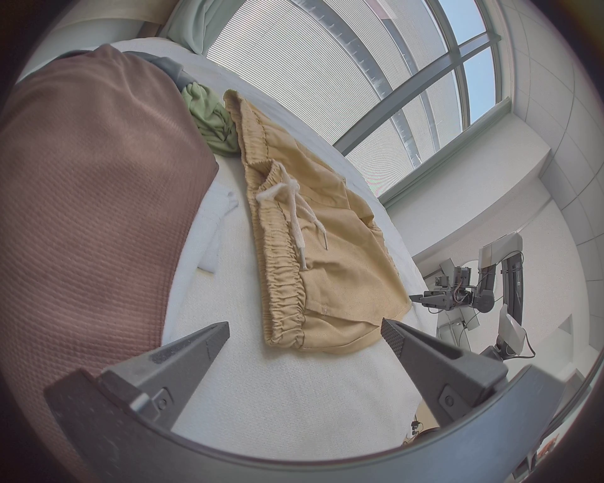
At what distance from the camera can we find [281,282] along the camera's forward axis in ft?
0.405

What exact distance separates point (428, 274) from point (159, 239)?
2788 millimetres

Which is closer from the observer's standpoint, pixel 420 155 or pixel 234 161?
pixel 234 161

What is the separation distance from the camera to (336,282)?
0.177 meters

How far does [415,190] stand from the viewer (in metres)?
1.769

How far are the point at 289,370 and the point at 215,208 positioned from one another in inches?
5.43

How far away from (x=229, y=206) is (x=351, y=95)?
1.493 metres

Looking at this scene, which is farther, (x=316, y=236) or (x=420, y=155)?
(x=420, y=155)

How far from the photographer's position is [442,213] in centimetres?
154.9

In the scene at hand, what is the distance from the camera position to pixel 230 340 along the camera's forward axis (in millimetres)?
89

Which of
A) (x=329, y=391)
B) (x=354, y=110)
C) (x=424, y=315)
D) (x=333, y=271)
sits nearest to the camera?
(x=329, y=391)

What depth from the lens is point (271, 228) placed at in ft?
0.473

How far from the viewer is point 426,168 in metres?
1.568

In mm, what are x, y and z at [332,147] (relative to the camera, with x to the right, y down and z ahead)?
(237, -735, 1146)

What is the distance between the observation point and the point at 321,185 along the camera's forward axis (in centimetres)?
24.8

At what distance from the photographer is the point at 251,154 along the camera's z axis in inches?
6.49

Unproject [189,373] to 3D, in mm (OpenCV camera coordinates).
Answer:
(-47, 55, 47)

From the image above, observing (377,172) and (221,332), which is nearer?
(221,332)

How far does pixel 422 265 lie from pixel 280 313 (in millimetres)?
2682

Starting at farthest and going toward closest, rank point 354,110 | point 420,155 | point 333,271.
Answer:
point 420,155 > point 354,110 > point 333,271

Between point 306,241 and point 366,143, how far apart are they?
1613 millimetres

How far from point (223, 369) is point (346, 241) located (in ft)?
0.798

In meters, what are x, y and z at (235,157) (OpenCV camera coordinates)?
(-0.091, -0.115, 0.197)
